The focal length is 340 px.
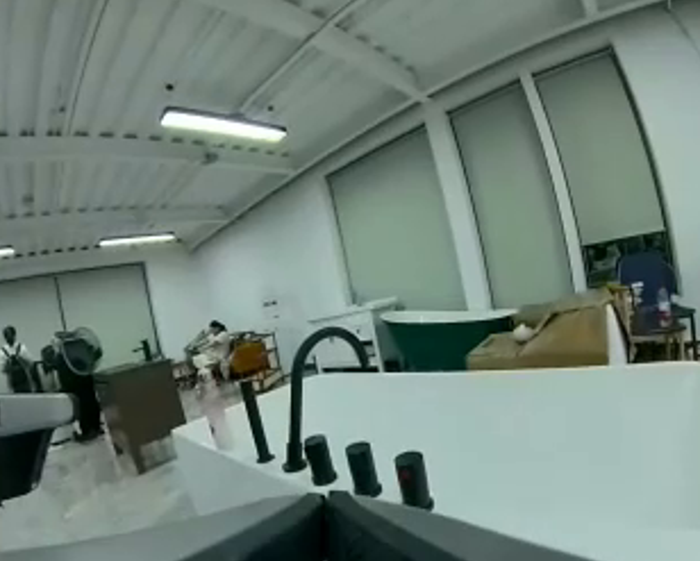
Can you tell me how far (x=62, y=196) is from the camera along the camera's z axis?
11.357ft

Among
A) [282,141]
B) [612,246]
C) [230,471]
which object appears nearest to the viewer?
[230,471]

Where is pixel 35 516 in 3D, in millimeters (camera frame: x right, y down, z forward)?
(-1949, 1394, 1319)

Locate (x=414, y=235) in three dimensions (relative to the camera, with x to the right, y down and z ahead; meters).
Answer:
(0.711, -0.506, 3.771)

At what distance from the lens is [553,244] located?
9.443 ft

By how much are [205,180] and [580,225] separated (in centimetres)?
439.5

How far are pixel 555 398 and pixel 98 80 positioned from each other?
332.9cm

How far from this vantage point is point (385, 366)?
135.07 inches

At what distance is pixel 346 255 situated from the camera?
4.392m

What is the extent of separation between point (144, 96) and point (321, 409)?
2.993 metres

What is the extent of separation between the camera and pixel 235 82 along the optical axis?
9.101ft

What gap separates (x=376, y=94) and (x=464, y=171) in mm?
1234

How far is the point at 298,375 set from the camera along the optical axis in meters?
0.675

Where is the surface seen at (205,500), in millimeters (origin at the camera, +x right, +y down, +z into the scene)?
(-483, 728, 944)

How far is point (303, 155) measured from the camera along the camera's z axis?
14.301 feet

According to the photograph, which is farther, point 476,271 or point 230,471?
point 476,271

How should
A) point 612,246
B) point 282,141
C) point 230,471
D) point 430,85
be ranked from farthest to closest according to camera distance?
1. point 282,141
2. point 430,85
3. point 612,246
4. point 230,471

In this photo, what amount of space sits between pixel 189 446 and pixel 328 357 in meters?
3.036

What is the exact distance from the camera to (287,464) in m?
0.637

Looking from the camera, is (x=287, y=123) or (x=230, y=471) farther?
(x=287, y=123)

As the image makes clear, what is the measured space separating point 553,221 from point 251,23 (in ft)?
9.498

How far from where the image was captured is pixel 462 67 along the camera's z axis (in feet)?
9.687
